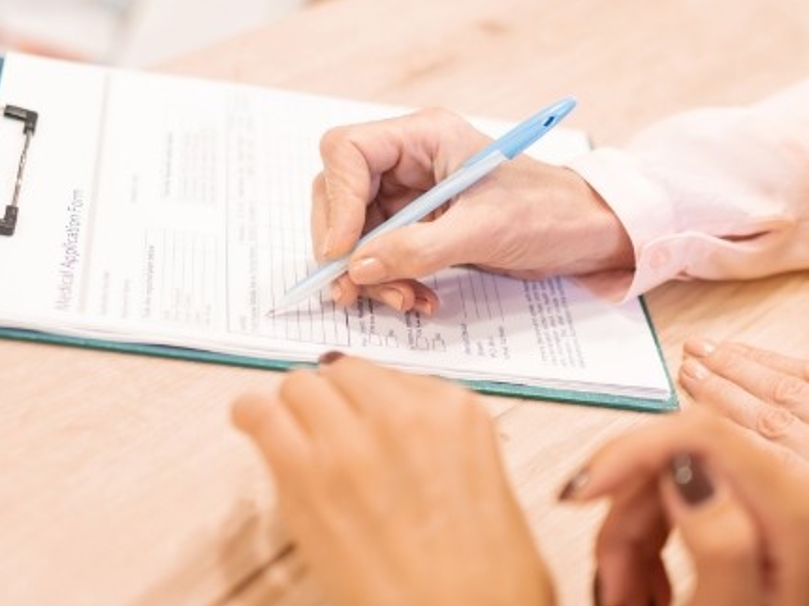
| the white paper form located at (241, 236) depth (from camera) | 79.6 centimeters. |
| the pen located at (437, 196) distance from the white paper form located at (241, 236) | 8.1 centimeters. |
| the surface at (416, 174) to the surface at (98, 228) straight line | 13.5 centimeters. |
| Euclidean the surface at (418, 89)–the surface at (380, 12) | 7.0 centimeters. |
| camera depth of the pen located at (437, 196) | 77.6 centimeters. |
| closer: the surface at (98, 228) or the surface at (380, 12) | The surface at (98, 228). |
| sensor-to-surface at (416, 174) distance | 82.3 centimeters. |
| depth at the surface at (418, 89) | 91.7 centimeters. |
